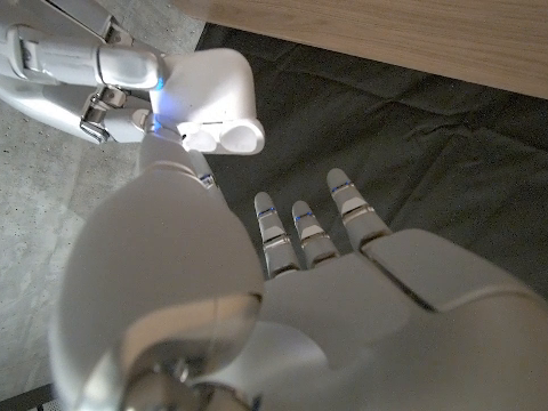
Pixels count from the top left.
Give me the depth of the open case at pixel (x=216, y=96). Answer: roughly 12.9 centimeters
distance from camera to the spot at pixel (x=9, y=24)? Answer: roughly 11.7 centimeters
Measure how far the spot at pixel (x=357, y=135) and the open case at pixel (x=216, y=96) are from each other. Answer: roughly 43.7 centimeters
Of the spot at pixel (x=467, y=247) and the spot at pixel (x=357, y=135), which sits deeper in the scene? Answer: the spot at pixel (x=357, y=135)
quick check: the spot at pixel (x=483, y=22) or the spot at pixel (x=168, y=114) closer to cam? Answer: the spot at pixel (x=168, y=114)
Where along the depth axis is the spot at pixel (x=24, y=379), counting from the camera? Answer: roughly 96.8 centimeters
For this image, determine the depth of the spot at pixel (x=192, y=63). Answer: roughly 13.0 centimeters
